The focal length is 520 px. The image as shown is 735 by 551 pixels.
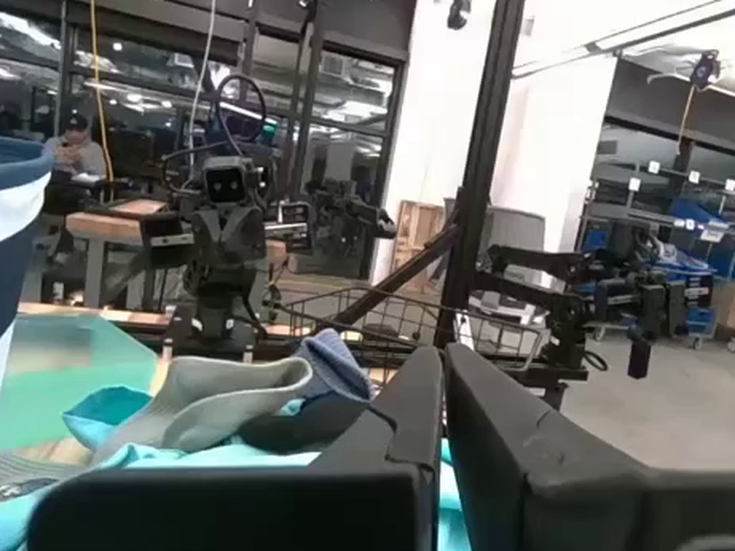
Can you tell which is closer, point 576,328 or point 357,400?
point 357,400

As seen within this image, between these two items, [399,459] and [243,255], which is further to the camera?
[243,255]

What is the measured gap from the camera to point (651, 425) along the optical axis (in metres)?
2.921

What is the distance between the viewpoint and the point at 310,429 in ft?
1.114

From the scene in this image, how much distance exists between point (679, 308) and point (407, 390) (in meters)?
0.831

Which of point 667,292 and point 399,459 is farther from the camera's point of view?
point 667,292

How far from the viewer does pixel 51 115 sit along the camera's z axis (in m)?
4.052

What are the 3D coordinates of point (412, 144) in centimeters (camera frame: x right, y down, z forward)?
(42.9, -124.6, 489.2)

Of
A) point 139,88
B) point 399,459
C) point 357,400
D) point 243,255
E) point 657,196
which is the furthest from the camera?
point 657,196

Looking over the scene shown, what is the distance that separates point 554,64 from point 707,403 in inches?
106.52

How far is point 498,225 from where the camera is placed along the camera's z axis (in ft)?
10.407

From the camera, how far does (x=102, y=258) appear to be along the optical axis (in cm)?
200.0

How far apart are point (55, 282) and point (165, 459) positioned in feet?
8.112

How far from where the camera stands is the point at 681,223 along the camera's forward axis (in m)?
4.726

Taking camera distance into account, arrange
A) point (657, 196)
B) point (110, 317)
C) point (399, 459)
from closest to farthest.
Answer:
point (399, 459), point (110, 317), point (657, 196)

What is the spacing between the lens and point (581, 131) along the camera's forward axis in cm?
393.8

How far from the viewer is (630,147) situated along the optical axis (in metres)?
4.819

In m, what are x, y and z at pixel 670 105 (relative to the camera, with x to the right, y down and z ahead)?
(2.967, -1.665, 4.861)

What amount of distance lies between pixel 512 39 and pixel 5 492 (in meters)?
0.800

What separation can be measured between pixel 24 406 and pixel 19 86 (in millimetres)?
4465

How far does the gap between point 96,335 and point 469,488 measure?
24.78 inches

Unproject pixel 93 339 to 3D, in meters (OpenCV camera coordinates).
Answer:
(-0.319, 0.075, 0.618)

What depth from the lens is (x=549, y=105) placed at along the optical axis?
3.958 metres
